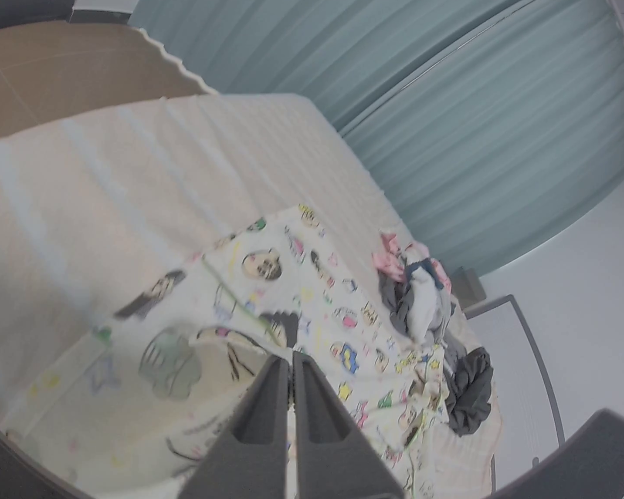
Give me the depth of the spot at x=210, y=224. Tell me briefly.
The depth is 227 millimetres.
distance camera the spot at x=153, y=388
Tell me briefly.
The camera is 114 millimetres from the spot at x=153, y=388.
Which is farther from the spot the photo was taken from, the spot at x=151, y=77 or the spot at x=204, y=264? Tell me briefly.
The spot at x=151, y=77, it's more distant.
How far away from the viewer does the spot at x=357, y=68 sit? Tell me briefly.
990 millimetres.
Which of these is closer to the viewer: the spot at x=409, y=91 or the spot at x=426, y=296? Tell me briefly.
The spot at x=426, y=296 is the nearer one.
Not the pixel distance, the real one: how far is the spot at x=153, y=388 from the spot at x=426, y=296? Tell me briefly.
approx 544 millimetres
